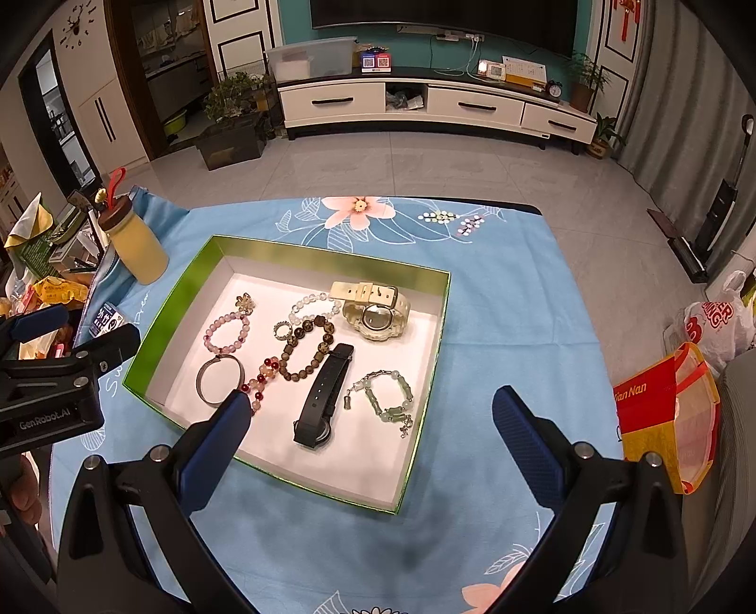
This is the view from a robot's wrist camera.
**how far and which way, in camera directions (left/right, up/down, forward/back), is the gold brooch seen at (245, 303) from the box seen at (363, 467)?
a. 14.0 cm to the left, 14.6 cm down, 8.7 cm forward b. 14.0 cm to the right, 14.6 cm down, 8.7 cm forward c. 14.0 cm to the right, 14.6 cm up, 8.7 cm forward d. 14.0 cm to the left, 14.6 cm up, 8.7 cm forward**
d

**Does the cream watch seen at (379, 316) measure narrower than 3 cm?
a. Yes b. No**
b

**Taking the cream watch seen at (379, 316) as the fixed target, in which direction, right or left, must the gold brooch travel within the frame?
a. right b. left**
a

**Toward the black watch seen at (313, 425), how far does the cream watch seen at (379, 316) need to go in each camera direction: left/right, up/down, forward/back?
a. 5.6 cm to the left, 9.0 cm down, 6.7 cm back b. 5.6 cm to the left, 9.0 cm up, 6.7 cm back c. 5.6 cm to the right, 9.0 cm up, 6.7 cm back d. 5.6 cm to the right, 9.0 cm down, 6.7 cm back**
a

